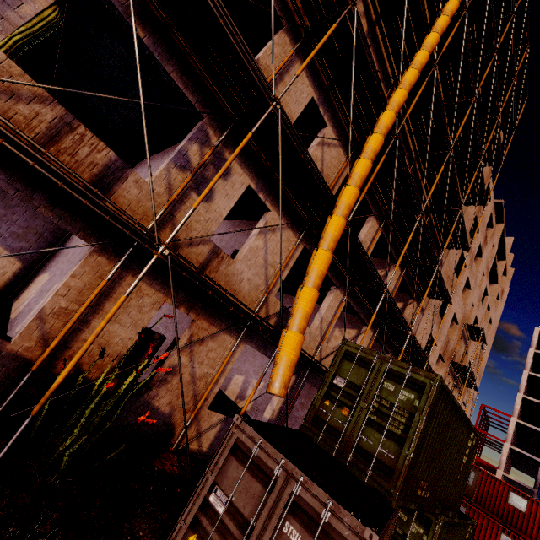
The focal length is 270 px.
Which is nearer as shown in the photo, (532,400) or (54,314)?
(54,314)

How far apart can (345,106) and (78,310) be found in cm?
1016

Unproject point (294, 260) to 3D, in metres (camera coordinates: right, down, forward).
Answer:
(0.85, -0.34, 9.55)

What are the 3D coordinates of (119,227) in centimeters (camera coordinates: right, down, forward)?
(-238, -67, 427)

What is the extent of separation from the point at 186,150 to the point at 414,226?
979 cm

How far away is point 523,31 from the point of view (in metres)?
19.5

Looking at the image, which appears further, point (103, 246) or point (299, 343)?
point (103, 246)

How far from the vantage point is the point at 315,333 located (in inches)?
436

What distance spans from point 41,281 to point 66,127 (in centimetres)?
674

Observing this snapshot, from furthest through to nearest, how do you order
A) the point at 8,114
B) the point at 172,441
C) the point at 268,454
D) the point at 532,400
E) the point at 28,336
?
the point at 532,400, the point at 172,441, the point at 28,336, the point at 8,114, the point at 268,454

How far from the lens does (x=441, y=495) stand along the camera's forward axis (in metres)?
7.02

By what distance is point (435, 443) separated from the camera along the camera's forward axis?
6.11 meters

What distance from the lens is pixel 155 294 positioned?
6551 mm

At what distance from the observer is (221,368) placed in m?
7.88

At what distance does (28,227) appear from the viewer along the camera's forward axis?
10.8 meters

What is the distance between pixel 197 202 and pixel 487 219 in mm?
31940

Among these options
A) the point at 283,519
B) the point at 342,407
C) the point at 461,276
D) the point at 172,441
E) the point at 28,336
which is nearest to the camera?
the point at 283,519

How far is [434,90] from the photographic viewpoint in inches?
423

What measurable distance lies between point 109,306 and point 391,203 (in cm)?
1171

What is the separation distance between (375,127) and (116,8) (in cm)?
652

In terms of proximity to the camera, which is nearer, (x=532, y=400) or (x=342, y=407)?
(x=342, y=407)

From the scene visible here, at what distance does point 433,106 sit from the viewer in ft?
38.7

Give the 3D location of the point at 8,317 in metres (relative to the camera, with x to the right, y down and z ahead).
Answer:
(-8.54, 1.56, 8.83)
